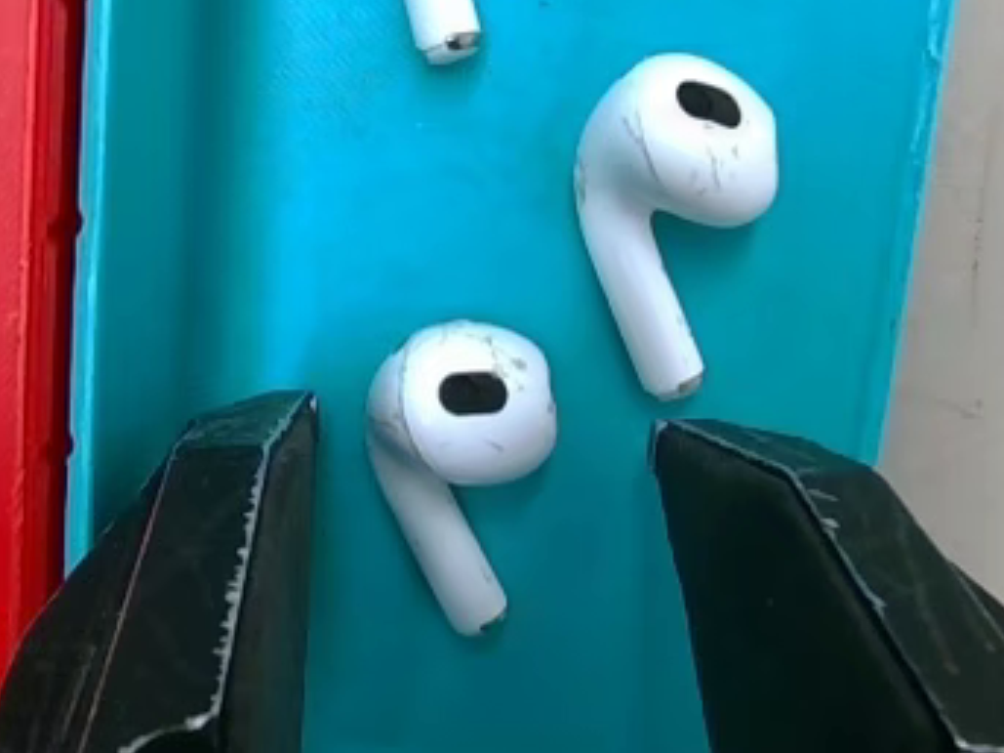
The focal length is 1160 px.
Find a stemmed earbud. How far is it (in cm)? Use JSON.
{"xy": [463, 414], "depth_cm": 9.9}
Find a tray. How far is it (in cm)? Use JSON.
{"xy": [308, 194], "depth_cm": 10.6}
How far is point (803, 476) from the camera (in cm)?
7.7
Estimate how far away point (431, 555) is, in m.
0.11
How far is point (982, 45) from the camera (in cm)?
11.0
